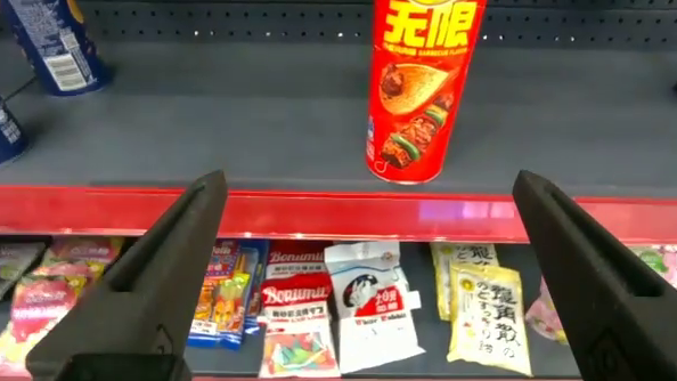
For this photo, is point (409, 170) or the red can at pixel (423, 82) closer to the camera? red can at pixel (423, 82)
For this photo, is point (462, 274) or point (309, 49) closer to the camera? point (309, 49)
For this photo, is point (573, 377) or point (49, 72) closer to the camera? point (49, 72)
